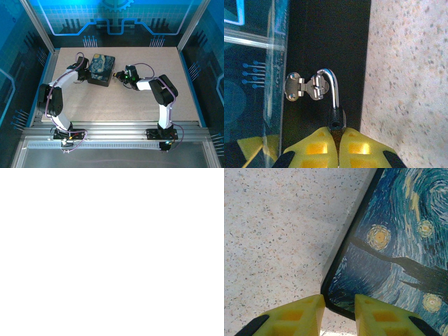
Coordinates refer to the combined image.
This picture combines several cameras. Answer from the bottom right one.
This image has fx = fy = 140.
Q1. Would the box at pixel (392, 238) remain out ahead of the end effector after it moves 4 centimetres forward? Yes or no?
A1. no

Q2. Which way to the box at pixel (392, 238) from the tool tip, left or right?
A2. Right, I think.

